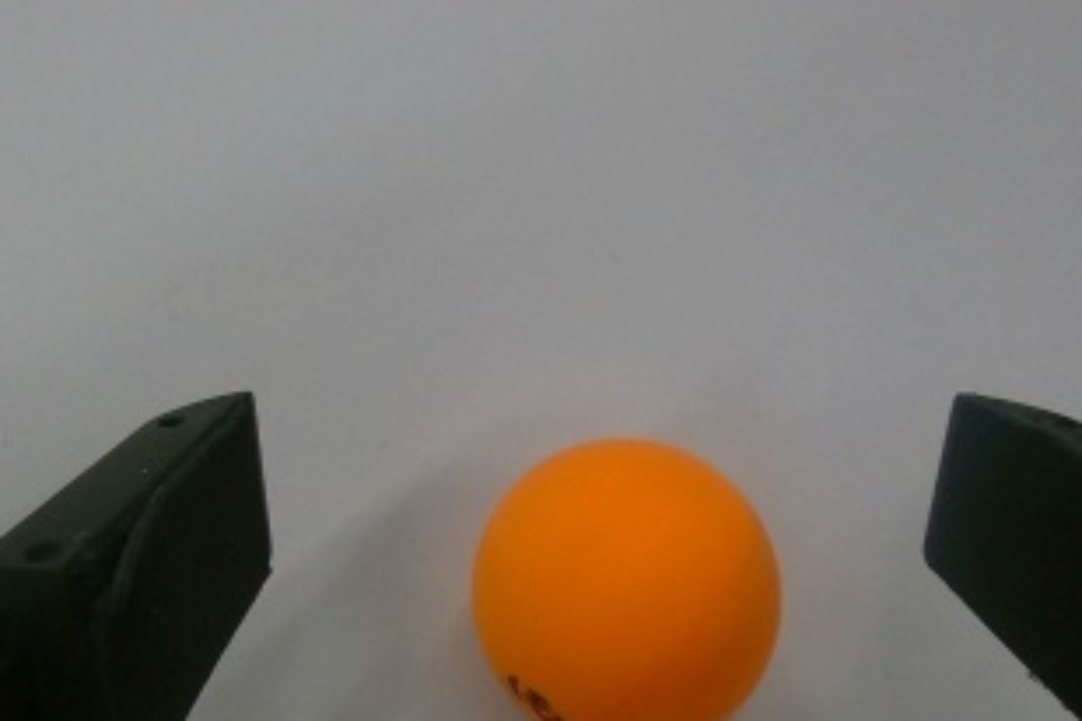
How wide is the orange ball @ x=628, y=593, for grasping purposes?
0.038 metres
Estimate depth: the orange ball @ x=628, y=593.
0.086 metres
